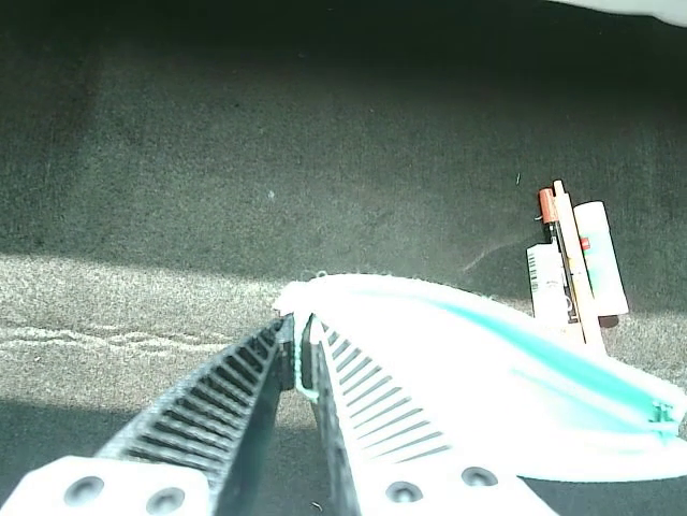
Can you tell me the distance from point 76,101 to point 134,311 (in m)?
0.128

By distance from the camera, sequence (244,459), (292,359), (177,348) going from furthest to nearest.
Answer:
(177,348) > (292,359) > (244,459)

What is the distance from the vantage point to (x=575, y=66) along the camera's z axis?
30.8 centimetres

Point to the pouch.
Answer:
(462, 371)

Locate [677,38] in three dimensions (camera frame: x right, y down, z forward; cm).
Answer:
(21.7, -14.8, 31.5)

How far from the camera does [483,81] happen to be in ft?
0.995

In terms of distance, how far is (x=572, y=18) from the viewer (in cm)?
31.0

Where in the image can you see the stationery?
(574, 267)

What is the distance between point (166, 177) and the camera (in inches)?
11.27

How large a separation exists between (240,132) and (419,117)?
10.9cm

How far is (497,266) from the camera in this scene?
295mm

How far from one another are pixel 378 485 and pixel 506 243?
24.5cm

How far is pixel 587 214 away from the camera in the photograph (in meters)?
0.299

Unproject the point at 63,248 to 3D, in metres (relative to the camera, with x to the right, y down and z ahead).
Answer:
(-0.161, -0.009, 0.279)

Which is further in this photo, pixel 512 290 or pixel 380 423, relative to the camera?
pixel 512 290

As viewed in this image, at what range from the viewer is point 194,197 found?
0.940 ft

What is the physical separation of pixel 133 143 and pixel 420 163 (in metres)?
0.171

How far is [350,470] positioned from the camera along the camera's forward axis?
8.2 cm

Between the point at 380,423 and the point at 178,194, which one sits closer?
the point at 380,423
